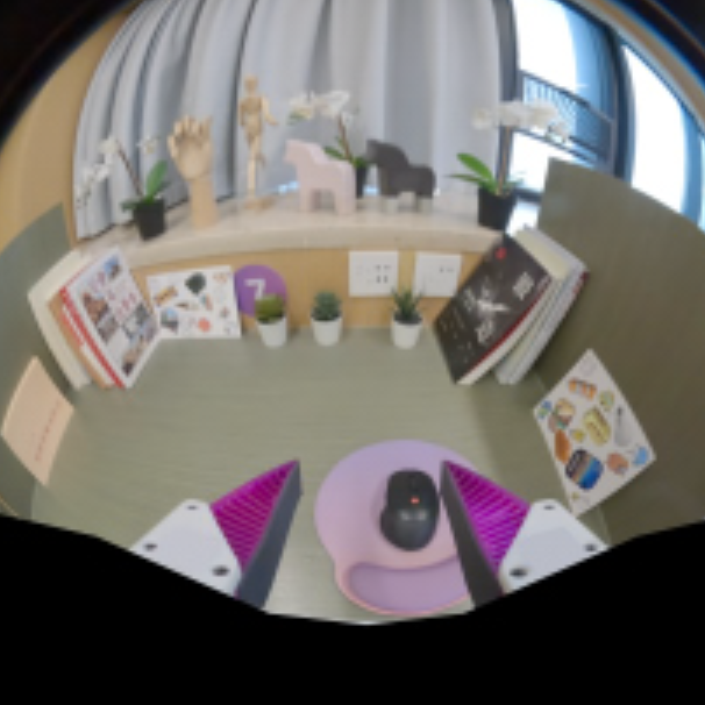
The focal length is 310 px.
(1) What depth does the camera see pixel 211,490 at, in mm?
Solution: 357 millimeters.
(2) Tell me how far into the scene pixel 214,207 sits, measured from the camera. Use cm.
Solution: 52.3 centimeters.
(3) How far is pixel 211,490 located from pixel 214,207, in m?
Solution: 0.515 meters.
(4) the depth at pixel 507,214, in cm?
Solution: 49.9 centimeters.
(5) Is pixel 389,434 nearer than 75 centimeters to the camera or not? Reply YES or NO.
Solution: YES.
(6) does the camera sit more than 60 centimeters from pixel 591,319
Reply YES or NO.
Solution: NO.
